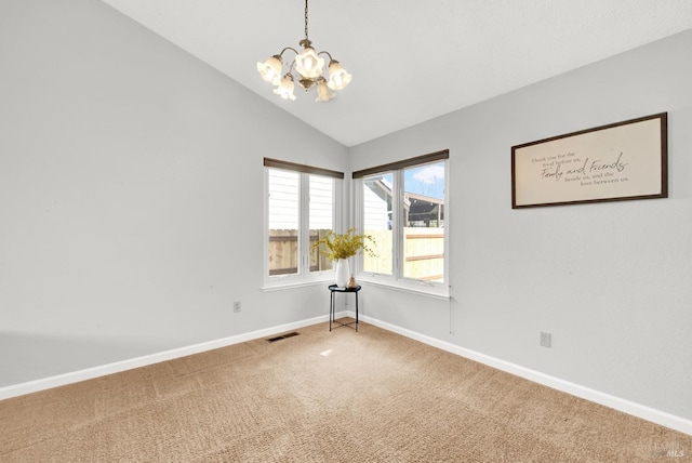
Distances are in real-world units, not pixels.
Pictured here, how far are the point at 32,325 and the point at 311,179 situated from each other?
9.56ft

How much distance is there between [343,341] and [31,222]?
2.89 metres

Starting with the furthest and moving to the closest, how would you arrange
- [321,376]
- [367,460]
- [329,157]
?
[329,157], [321,376], [367,460]

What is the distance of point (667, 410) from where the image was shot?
1.95m

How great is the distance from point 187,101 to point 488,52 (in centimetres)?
271

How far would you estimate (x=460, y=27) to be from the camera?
2.19m

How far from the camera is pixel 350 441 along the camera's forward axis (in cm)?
183

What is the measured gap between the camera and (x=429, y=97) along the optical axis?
2971mm

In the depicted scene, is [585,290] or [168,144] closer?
[585,290]

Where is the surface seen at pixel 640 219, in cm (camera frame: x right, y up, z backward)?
(194, 8, -204)

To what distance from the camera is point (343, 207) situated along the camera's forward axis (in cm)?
431

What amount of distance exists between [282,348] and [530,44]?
334 cm

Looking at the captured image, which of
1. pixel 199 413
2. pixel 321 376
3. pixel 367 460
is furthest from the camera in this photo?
pixel 321 376

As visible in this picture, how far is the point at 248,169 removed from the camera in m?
3.41

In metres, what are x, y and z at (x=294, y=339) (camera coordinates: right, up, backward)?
(-0.57, -1.20, -3.47)

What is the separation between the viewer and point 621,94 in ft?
6.94

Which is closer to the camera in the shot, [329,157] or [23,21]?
[23,21]

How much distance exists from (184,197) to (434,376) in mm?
2816

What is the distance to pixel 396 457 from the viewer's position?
170cm

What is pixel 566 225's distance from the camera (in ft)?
7.77

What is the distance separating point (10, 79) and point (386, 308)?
155 inches

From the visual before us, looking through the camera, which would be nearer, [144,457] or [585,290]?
[144,457]

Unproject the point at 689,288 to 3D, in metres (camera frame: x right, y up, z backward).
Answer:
(2.08, -0.34, -1.88)
